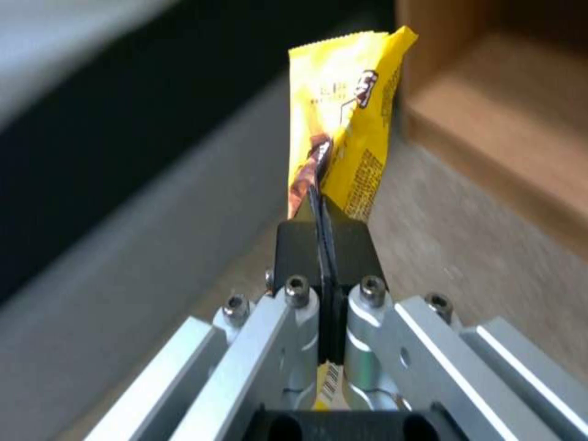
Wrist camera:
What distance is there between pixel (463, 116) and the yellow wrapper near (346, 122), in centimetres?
35.6 cm

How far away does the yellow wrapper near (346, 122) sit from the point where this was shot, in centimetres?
The yellow wrapper near (346, 122) sits about 13.7 cm away.

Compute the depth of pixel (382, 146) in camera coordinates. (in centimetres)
Roughly 14.7 cm from the viewpoint.

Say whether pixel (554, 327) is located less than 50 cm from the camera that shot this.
yes

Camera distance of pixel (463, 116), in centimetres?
Somewhere near 41.4 cm.

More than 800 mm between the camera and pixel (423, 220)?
no

